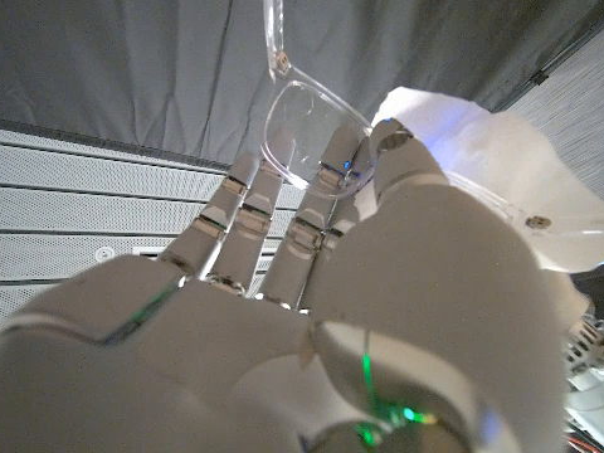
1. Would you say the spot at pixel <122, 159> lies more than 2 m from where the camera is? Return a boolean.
False
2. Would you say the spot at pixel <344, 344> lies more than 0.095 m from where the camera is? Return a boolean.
False
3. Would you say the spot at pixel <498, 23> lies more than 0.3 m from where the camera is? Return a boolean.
True
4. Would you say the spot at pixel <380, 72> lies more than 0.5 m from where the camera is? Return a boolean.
True
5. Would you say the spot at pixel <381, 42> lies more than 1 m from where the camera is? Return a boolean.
False
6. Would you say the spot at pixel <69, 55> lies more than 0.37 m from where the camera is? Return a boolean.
True
